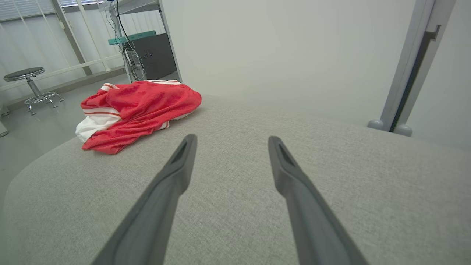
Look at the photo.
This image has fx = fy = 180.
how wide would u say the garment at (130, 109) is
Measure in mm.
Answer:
around 115 millimeters
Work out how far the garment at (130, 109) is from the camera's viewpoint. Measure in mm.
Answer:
around 341 millimeters
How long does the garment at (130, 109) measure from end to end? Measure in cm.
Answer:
around 23.2 centimeters
